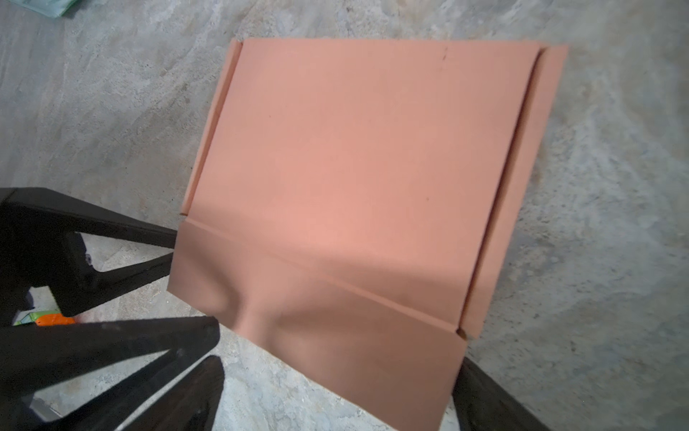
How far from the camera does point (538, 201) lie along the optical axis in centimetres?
11.6

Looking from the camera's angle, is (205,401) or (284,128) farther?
(284,128)

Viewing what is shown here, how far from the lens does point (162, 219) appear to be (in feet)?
0.683

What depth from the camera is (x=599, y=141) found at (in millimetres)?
110

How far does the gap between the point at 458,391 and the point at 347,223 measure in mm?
71

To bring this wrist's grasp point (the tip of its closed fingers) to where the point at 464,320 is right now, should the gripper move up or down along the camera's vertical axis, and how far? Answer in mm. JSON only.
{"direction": "up", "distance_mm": 21}

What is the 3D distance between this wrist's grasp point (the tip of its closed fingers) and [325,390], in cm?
6.3

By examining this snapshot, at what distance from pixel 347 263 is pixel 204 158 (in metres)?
0.101

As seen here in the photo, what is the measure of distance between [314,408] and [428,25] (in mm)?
223

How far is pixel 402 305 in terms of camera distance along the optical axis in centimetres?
9.2

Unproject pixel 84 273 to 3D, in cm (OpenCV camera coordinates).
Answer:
(-13.3, 2.0, 13.0)

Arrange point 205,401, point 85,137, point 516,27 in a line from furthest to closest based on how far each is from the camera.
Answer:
point 85,137
point 516,27
point 205,401

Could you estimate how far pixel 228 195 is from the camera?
127 millimetres

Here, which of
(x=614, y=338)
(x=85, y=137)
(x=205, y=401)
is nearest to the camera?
(x=205, y=401)

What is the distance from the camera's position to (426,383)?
0.283 ft

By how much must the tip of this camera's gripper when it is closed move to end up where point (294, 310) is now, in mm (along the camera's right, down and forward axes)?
(-15, -18, 12)

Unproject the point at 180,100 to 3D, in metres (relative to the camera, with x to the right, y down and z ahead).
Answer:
(-0.133, -0.109, 0.213)

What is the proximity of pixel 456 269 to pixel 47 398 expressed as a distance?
15.86 inches

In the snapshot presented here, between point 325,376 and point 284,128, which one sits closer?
point 325,376

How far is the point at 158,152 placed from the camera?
0.713 ft

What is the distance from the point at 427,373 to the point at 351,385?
3.0 centimetres

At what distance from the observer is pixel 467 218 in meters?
0.087

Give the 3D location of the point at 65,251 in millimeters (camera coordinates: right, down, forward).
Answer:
(-132, 9, 120)

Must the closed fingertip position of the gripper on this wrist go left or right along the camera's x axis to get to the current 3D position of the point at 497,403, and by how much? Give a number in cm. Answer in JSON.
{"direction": "right", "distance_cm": 4.8}

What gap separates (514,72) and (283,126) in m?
0.096

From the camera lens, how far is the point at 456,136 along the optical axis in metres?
0.092
